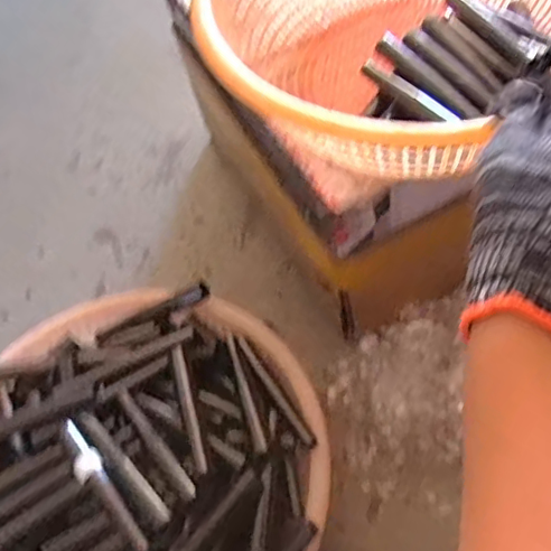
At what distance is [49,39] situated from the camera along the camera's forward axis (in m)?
1.25

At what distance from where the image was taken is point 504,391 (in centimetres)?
23.4

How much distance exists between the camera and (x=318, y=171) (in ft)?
1.97

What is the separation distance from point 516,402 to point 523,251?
2.30 inches

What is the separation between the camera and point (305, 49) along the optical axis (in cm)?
68.9

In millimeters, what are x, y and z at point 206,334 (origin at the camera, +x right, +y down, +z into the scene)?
(-77, 67, 761)

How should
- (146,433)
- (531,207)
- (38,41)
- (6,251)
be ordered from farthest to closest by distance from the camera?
(38,41) > (6,251) > (146,433) > (531,207)

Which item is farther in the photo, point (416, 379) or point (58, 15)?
point (58, 15)

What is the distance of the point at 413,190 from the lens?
24.04 inches

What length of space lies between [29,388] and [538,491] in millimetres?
607

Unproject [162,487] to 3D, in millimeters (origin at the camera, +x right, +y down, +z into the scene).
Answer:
(-100, 194, 622)

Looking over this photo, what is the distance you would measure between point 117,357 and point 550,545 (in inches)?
22.31

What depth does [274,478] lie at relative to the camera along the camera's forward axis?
0.63m

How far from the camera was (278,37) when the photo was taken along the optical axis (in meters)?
0.71

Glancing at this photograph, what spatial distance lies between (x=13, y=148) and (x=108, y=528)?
0.67 metres

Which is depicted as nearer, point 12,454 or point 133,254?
point 12,454

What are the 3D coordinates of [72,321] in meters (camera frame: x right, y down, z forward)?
(-0.230, 0.051, 0.778)

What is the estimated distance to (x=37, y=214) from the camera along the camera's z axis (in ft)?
3.23

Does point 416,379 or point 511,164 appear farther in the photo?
point 416,379

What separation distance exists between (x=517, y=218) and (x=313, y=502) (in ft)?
1.45

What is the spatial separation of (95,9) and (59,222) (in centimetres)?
51.7

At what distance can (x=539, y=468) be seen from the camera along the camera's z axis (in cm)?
22.5

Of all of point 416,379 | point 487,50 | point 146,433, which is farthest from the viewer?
point 416,379
